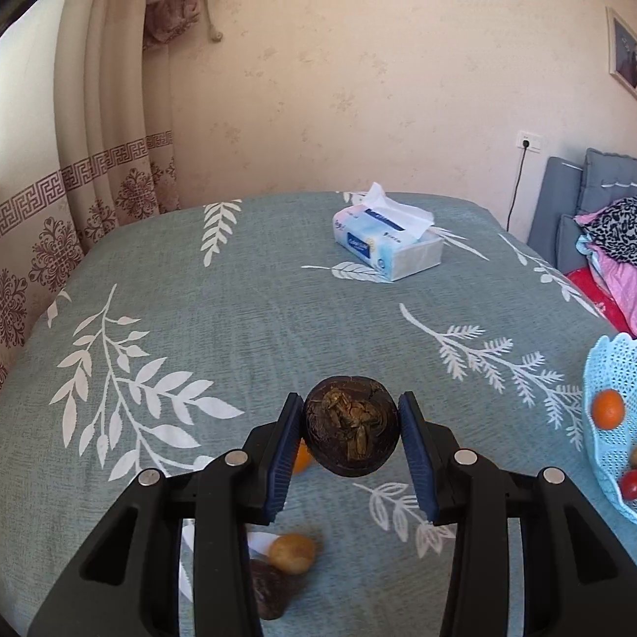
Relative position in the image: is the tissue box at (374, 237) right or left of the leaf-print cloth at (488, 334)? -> left
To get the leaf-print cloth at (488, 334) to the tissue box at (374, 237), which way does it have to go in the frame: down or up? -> up
